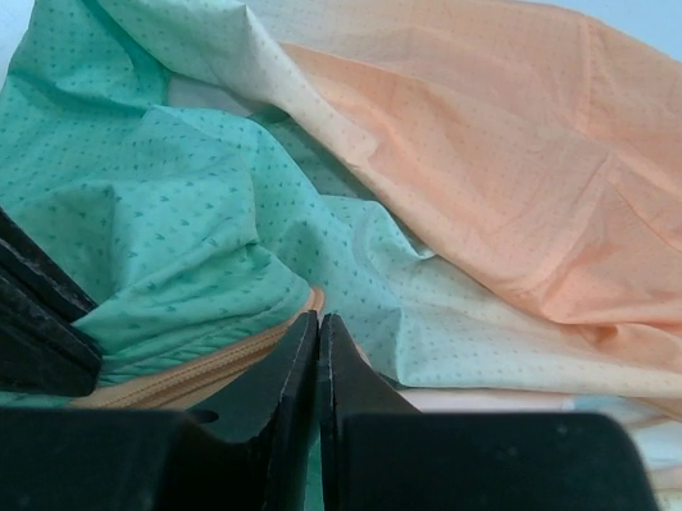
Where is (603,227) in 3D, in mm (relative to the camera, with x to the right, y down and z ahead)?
(157, -17, 299)

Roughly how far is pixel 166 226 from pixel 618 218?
0.273 meters

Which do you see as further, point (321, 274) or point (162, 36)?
point (162, 36)

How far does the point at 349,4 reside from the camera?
345 millimetres

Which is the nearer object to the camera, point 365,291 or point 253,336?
point 253,336

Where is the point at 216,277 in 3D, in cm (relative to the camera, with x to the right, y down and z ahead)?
(-3.7, 0.6, 14.7)

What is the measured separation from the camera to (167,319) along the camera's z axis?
0.423 feet

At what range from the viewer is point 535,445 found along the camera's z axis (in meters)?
0.031

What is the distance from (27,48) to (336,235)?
20.0cm

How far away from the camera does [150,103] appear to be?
296 millimetres

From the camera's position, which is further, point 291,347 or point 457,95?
point 457,95

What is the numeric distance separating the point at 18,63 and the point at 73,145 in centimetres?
5.2

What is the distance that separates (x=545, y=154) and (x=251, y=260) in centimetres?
21.1

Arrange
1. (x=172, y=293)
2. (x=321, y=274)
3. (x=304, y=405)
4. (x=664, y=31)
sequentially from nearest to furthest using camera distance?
(x=304, y=405) < (x=172, y=293) < (x=321, y=274) < (x=664, y=31)

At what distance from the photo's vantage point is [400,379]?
0.248m

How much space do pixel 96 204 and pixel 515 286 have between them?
212 millimetres

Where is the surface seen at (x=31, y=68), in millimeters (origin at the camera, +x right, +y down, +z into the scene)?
(-172, -104, 279)

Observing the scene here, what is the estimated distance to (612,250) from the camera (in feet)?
1.007

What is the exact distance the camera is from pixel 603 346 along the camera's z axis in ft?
0.930

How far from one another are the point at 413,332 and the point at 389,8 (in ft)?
0.733

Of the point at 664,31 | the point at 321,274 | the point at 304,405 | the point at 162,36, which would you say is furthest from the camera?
the point at 664,31

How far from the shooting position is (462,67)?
0.324 m

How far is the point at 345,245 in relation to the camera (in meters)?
0.231
